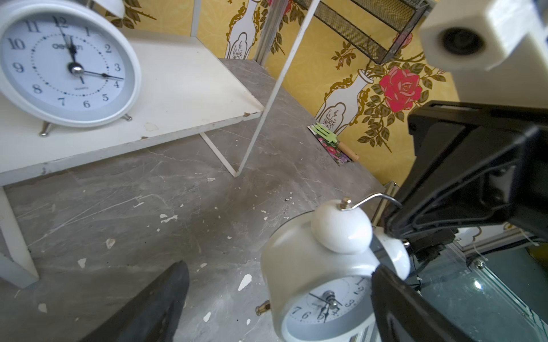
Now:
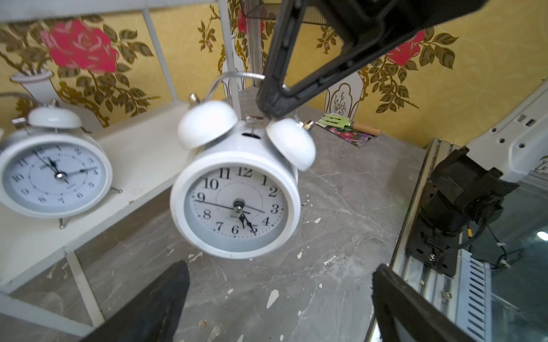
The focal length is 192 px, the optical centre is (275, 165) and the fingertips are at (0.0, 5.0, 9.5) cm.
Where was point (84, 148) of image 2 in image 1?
[120, 49]
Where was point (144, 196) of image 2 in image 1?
[159, 137]
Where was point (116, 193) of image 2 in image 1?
[124, 119]
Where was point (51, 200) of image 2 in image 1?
[49, 95]
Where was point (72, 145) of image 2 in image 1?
[106, 37]
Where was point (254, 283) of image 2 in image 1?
[229, 263]
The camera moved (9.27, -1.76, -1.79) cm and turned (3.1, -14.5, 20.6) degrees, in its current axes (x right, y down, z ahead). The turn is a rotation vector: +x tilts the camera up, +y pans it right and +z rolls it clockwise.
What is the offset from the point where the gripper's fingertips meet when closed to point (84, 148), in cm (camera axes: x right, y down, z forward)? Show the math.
Same point in image 1: (120, 49)
Lens distortion: small
Corrected for the turn = (120, 49) rotated by (-3.1, 14.5, -20.6) degrees = (167, 122)
Shift in x = 167 - 84 = 83 px
Pixels from centre = 167 - 275 = -108 px
Depth = (focal length * move right - pixels from centre * move ahead) / shift = (192 * 9.27 - (-108) * (-1.79)) / 83 = (1779.84 - 193.32) / 83 = 1586.52 / 83 = 19.1 cm
Right of the camera = (x - centre x) * depth / focal length = (84 - 275) * 19.1 / 192 = -19.0 cm
Down from the camera = (y - centre y) * depth / focal length = (148 - 165) * 19.1 / 192 = -1.7 cm
From the fingertips = (right, down, depth) - fingertips = (-19.0, -1.7, 19.1) - (0.0, 5.0, 9.5) = (-19.0, -6.7, 9.6) cm
Between the fingers? no
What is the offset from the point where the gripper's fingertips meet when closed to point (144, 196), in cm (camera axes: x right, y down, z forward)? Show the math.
Same point in image 1: (159, 137)
Lens distortion: small
Corrected for the turn = (159, 137) rotated by (-3.1, 14.5, -20.6) degrees = (217, 180)
Shift in x = 217 - 144 = 73 px
Pixels from centre = 217 - 275 = -58 px
Depth = (focal length * move right - pixels from centre * move ahead) / shift = (192 * 9.27 - (-58) * (-1.79)) / 73 = (1779.84 - 103.82) / 73 = 1676.02 / 73 = 23.0 cm
Right of the camera ~ -15.8 cm
Down from the camera ~ 3.5 cm
From the fingertips = (right, down, depth) - fingertips = (-15.8, 3.5, 23.0) - (0.0, 5.0, 9.5) = (-15.8, -1.5, 13.5) cm
Between the fingers? no
